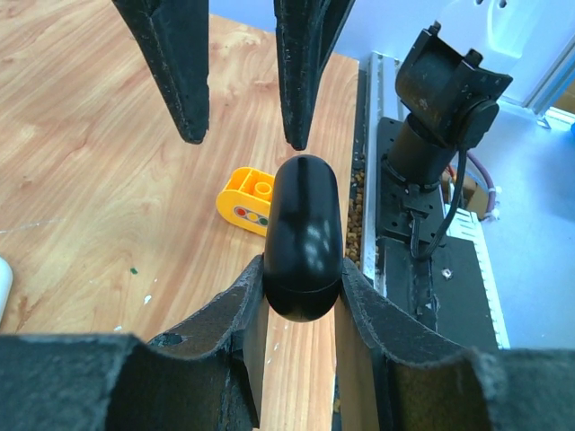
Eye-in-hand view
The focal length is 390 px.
> Which is closer to where the photo was taken from, the spot at (330, 393) or the spot at (80, 136)?
the spot at (330, 393)
> I'd like to know which is nearer the camera: the spot at (205, 230) or the spot at (14, 263).
the spot at (14, 263)
> Is the spot at (516, 116) at a shallower depth than the spot at (289, 238)? (yes/no)
no
